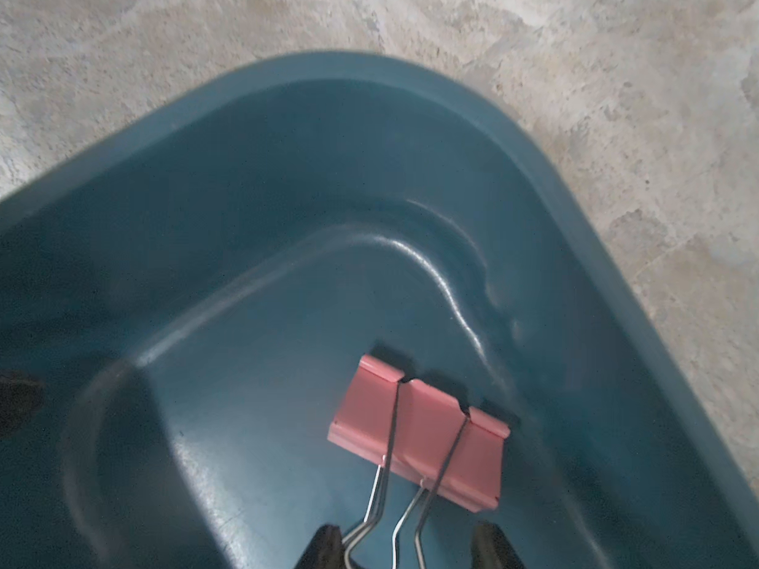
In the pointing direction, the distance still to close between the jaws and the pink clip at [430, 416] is 38 millimetres.
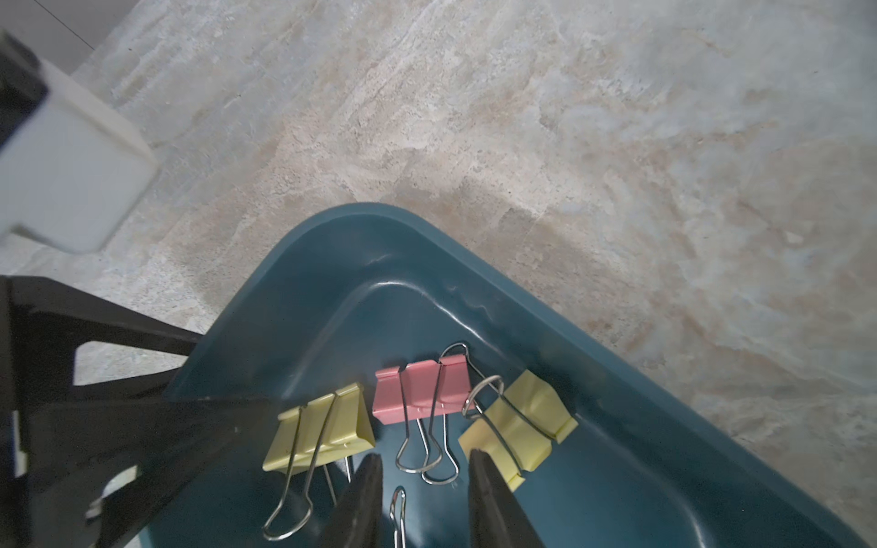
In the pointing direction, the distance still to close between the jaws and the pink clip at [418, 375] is 65 millimetres.
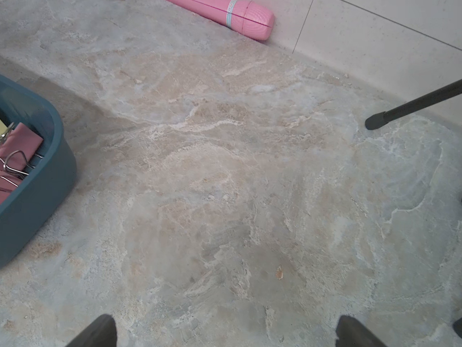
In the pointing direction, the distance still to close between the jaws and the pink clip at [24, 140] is 180 millimetres.
